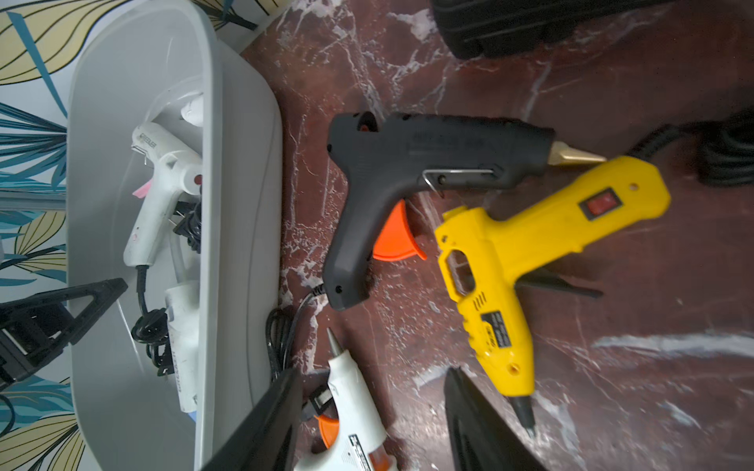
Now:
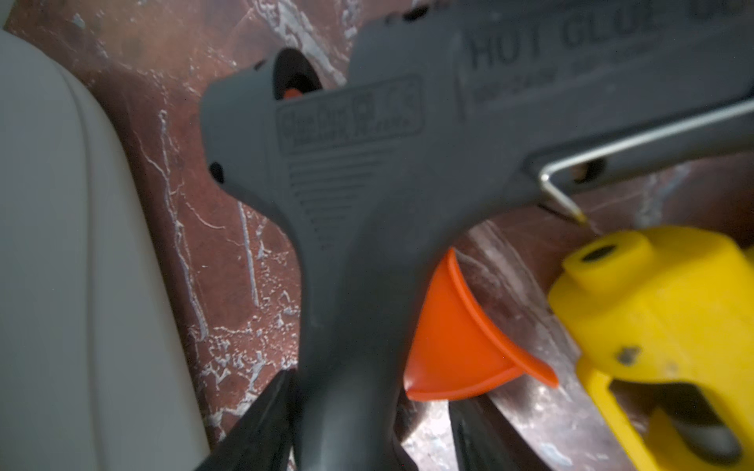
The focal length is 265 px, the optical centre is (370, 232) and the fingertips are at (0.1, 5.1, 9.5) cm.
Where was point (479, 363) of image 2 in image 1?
[402, 247]
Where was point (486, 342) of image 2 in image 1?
[410, 239]
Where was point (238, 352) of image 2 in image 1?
[306, 238]
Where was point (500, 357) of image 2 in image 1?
[409, 246]
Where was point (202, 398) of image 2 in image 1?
[281, 259]
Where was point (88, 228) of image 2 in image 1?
[268, 159]
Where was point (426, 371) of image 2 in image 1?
[383, 246]
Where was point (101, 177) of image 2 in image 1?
[275, 139]
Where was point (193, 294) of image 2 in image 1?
[292, 204]
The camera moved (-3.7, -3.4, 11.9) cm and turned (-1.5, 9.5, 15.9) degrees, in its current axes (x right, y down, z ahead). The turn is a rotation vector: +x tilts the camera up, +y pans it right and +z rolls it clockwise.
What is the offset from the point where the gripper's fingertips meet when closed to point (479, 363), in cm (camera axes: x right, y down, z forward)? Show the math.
In image 1: (402, 247)
Lens distortion: small
With the camera's turn undone = (402, 247) rotated by (1.5, -9.5, -15.9) degrees = (360, 237)
Shift in y = 237 - 363 = -126 px
Pixels from centre = 237 - 232 = 5 px
Depth = (focal length * move down - pixels from centre * move ahead) / shift = (265 * (-3.4) - 5 * 11.9) / (-126) = (-901 - 59.5) / (-126) = -960.5 / (-126) = 7.6 cm
Right of the camera ~ 3.1 cm
Down from the camera ~ 3.5 cm
From the fingertips = (right, down, depth) - fingertips = (3.1, 3.5, 7.6) - (0.1, 5.1, 9.5) = (3.0, -1.6, -1.9) cm
Between the fingers? no
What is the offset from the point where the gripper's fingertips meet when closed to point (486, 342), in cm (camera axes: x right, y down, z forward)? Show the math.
In image 1: (410, 239)
Lens distortion: small
With the camera's turn undone = (410, 239) rotated by (1.5, -9.5, -15.9) degrees = (366, 227)
Shift in x = 366 - 486 = -120 px
Pixels from centre = 366 - 370 = -4 px
Depth = (focal length * move right - pixels from centre * move ahead) / shift = (265 * (-3.7) - (-4) * 11.9) / (-120) = (-980.5 - (-47.6)) / (-120) = -932.9 / (-120) = 7.8 cm
Right of the camera ~ 3.4 cm
Down from the camera ~ 3.0 cm
From the fingertips = (right, down, depth) - fingertips = (3.4, 3.0, 7.8) - (0.1, 5.1, 9.5) = (3.3, -2.1, -1.7) cm
Between the fingers? no
